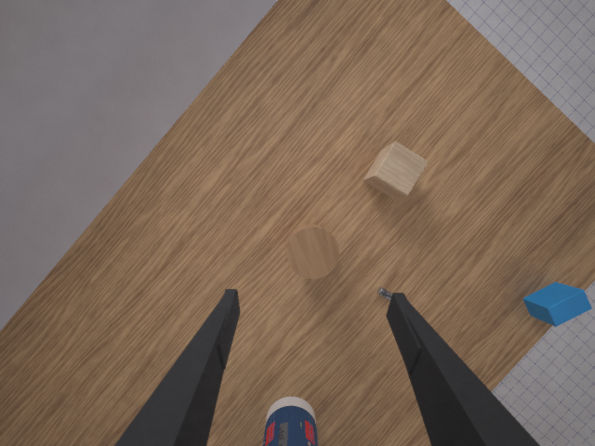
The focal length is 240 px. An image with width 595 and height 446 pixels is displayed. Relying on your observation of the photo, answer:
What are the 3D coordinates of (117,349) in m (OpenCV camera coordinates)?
(-0.235, 0.166, 0.308)

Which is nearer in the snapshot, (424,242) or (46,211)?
(424,242)

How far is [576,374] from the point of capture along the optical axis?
3.313ft

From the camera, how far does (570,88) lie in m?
0.946

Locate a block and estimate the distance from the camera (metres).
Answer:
(395,170), 0.258 metres

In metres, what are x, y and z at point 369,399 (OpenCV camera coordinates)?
(0.097, 0.237, 0.317)

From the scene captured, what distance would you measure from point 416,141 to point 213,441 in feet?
1.567

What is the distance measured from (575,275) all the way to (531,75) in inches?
42.13

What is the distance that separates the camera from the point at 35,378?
308mm

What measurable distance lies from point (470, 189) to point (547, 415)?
4.641ft

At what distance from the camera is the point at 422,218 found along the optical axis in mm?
305

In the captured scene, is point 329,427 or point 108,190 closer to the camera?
point 329,427

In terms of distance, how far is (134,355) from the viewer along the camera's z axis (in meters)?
0.309

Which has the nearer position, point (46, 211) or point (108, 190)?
point (46, 211)

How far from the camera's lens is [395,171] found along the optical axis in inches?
10.15

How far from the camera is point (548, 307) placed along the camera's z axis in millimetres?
282

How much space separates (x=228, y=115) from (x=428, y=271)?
1.067 feet

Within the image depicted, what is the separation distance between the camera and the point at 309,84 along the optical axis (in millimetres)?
294
